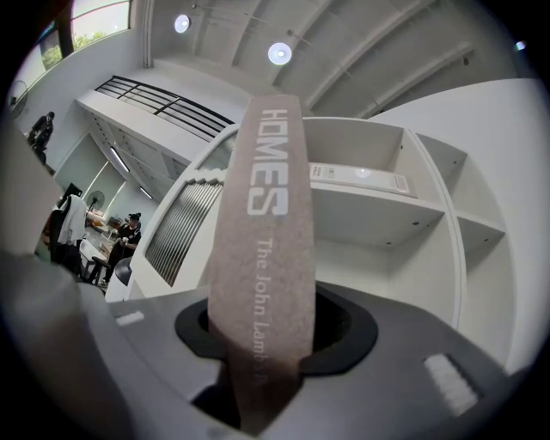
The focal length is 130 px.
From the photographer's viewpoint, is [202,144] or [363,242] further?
[202,144]

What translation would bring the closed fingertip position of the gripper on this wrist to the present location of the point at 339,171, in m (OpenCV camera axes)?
(0.130, -0.143, 0.122)

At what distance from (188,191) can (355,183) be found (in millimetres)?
400

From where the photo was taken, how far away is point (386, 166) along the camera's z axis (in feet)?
1.29

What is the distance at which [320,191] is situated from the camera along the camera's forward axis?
225mm

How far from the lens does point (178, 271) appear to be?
0.20m

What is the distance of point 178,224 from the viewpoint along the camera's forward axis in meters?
0.26

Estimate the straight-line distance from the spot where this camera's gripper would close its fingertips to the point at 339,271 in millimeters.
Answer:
329

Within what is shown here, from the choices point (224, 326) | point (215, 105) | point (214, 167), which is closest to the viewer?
point (224, 326)

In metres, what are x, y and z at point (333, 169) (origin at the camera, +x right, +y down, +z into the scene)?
(0.113, -0.094, 0.234)

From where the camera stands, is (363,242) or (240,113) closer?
(363,242)

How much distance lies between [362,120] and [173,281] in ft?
2.10

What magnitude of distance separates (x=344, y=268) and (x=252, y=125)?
0.41 meters

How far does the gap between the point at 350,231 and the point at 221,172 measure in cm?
36.0

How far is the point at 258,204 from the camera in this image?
0.212 feet

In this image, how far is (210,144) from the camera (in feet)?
1.39

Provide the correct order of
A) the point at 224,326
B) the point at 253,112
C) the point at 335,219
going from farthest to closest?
the point at 335,219 > the point at 253,112 > the point at 224,326

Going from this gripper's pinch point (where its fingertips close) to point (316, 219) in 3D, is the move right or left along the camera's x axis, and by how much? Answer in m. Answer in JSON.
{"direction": "right", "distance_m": 0.107}

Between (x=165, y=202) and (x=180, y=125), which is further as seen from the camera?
(x=180, y=125)

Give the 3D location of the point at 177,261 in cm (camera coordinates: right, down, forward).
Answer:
(-19.2, 8.5, 21.0)

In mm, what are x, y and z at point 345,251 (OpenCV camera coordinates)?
(217, 105, 370)

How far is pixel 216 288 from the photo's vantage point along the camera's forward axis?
0.05 m

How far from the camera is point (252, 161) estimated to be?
0.244 ft

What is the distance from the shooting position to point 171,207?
1.007ft

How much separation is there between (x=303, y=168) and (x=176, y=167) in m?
3.17

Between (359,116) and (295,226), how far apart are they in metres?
4.77

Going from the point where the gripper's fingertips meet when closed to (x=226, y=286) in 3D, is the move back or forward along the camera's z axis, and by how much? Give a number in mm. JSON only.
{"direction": "back", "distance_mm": 55}
